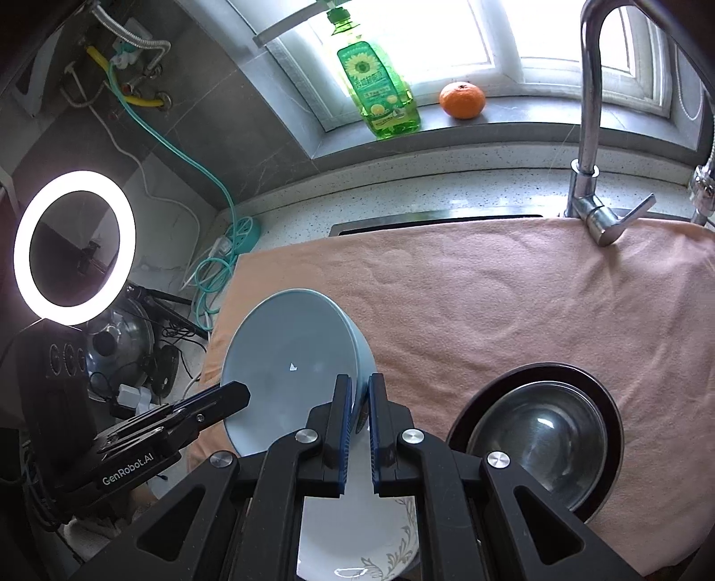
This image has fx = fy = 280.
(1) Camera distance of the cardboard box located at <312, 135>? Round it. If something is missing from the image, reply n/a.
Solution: n/a
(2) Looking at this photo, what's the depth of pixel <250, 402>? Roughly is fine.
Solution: The distance between the lens and pixel <250, 402> is 167 millimetres.
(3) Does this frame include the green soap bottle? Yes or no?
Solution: Yes
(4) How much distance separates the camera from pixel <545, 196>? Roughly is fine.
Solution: From the lens, pixel <545, 196> is about 325 millimetres away.
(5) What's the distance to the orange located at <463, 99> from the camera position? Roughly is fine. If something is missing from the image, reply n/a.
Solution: Relative to the camera, the orange located at <463, 99> sits at a depth of 306 millimetres.
